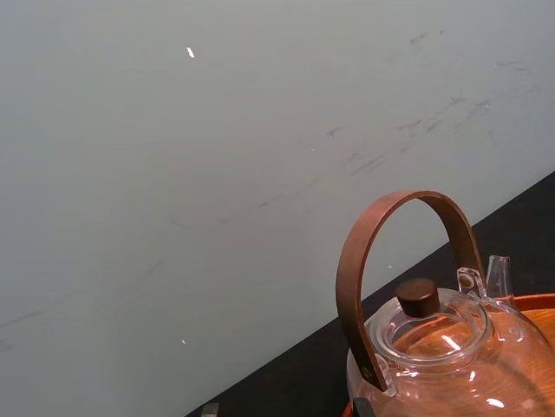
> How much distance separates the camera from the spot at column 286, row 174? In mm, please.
Looks like 403 mm.
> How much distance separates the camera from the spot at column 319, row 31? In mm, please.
Looks like 396 mm.
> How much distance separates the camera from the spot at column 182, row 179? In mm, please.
Looks like 369 mm.
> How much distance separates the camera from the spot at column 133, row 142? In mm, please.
Looks like 350 mm.
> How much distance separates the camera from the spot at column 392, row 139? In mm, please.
Looks like 446 mm.
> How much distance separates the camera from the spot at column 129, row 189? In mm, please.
Looks like 354 mm.
